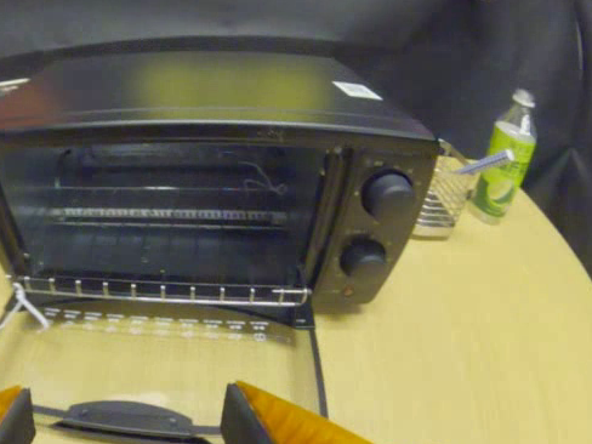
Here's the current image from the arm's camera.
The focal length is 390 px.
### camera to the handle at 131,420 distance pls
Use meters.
0.222 meters.

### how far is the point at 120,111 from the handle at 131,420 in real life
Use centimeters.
24.2 centimeters.

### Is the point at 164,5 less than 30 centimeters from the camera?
No.

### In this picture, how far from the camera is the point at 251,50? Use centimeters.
62.9 centimeters.

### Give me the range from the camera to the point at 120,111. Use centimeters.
21.9 centimeters.

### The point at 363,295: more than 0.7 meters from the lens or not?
No.

